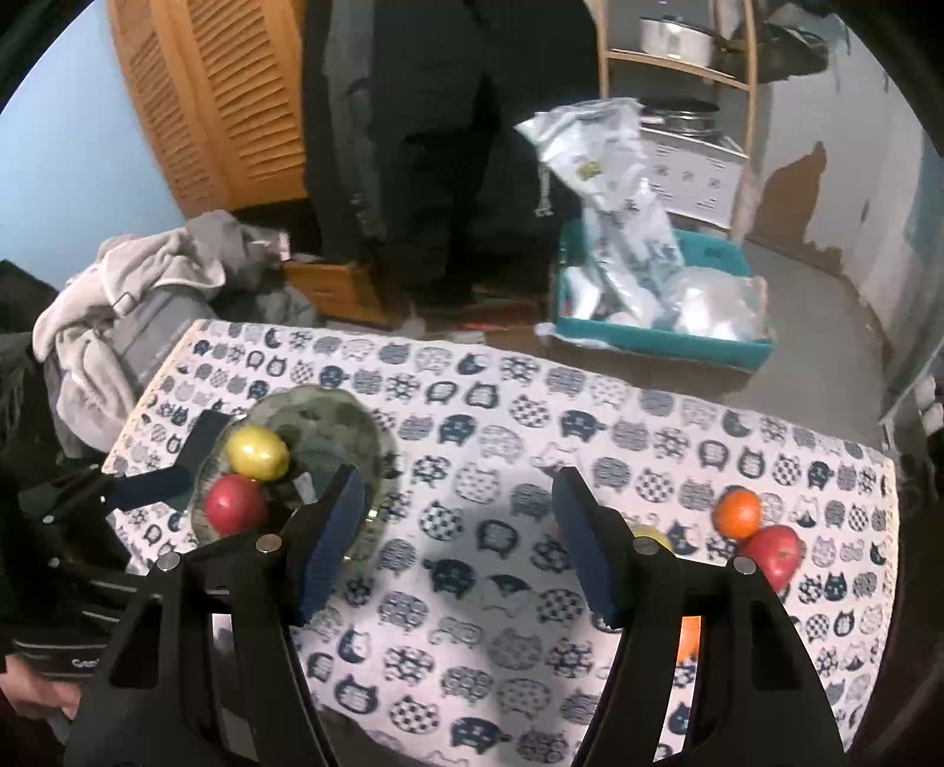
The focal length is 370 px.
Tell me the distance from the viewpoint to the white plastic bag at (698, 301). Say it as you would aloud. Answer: forty-four centimetres
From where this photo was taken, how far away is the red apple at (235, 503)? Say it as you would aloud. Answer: thirty centimetres
